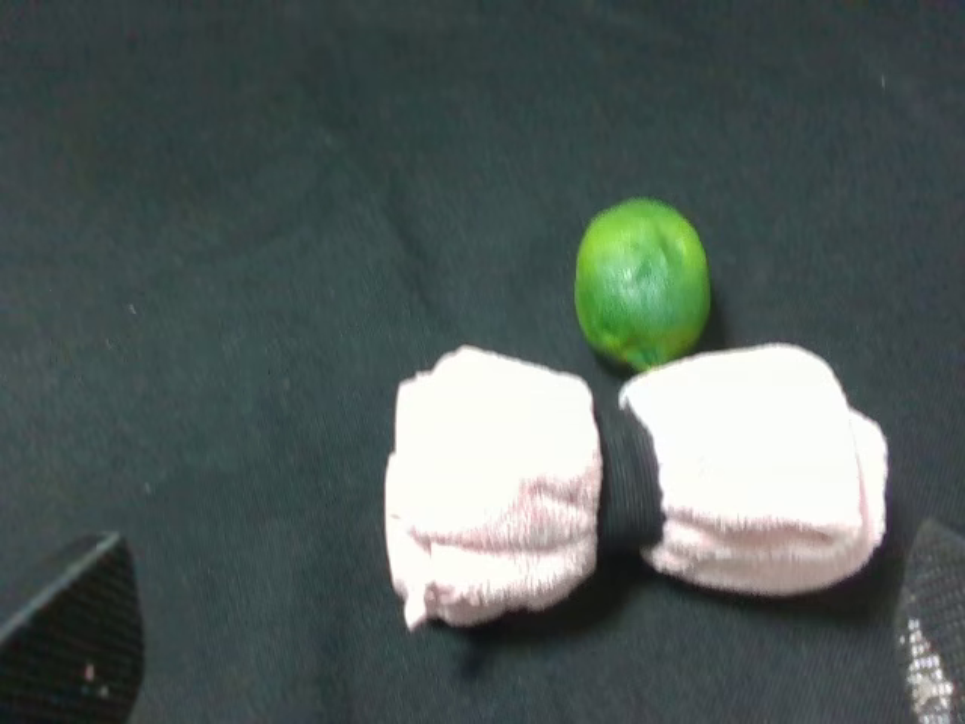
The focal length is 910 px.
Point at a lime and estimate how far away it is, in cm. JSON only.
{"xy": [641, 290], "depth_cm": 38.5}
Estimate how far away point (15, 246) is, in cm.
46.0
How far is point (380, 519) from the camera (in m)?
0.38
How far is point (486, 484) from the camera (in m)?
0.31
